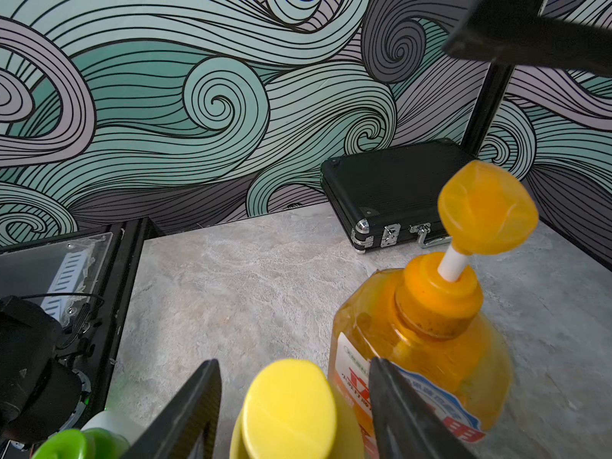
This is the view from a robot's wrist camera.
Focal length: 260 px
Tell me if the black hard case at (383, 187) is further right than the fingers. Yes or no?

yes

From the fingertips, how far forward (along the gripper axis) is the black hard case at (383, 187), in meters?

around 0.373 m

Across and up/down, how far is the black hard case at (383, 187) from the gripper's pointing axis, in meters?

right by 0.161 m / down by 0.056 m

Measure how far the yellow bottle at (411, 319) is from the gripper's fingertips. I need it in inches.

around 2.6 in

